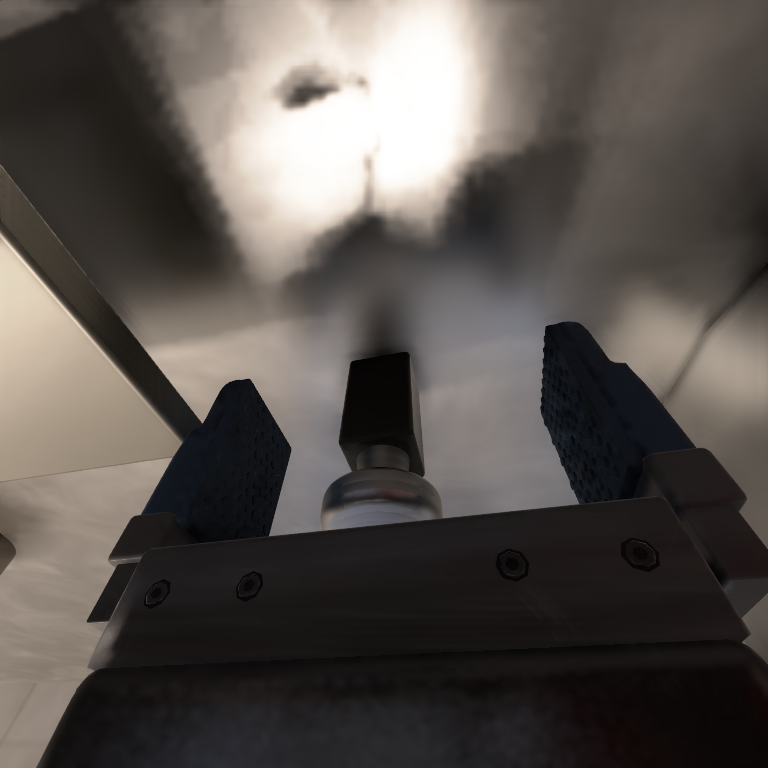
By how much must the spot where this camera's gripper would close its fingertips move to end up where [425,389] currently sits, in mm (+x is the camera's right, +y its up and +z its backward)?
(15, 1, -53)

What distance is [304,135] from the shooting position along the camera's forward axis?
0.117 meters

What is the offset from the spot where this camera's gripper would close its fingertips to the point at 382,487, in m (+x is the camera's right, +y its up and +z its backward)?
(-0.006, -0.026, 0.021)

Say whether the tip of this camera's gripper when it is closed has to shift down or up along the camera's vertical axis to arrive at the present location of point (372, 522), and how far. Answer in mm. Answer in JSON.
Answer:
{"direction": "down", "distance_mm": 39}

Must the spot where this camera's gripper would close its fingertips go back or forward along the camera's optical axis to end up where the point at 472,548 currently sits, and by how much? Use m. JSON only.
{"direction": "back", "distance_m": 0.071}

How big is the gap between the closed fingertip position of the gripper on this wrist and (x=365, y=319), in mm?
44

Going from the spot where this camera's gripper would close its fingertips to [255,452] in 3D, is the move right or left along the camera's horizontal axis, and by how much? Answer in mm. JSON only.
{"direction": "left", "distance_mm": 47}

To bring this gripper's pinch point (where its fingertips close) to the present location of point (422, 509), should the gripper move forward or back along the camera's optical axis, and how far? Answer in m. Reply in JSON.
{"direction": "back", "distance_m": 0.019}

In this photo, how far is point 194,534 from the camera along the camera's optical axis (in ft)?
0.302

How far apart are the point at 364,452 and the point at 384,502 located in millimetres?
29

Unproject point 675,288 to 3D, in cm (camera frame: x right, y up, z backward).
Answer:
(11.4, 3.7, -14.7)

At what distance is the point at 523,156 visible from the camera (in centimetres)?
12.0

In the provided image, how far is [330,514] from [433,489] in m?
0.033

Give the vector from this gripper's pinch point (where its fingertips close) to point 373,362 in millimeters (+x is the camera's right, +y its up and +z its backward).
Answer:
(-10, 14, -36)

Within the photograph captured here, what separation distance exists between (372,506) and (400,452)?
29 mm

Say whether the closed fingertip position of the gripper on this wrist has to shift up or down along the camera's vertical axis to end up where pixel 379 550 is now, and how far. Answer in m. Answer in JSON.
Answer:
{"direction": "down", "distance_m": 0.024}

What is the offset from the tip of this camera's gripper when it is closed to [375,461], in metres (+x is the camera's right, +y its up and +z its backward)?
(-0.009, -0.023, 0.000)

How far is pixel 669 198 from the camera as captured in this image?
0.127 meters

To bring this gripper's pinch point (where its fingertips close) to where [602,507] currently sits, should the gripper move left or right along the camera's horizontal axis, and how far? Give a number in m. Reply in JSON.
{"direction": "right", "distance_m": 0.029}

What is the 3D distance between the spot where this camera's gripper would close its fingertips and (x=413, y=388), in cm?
2.8
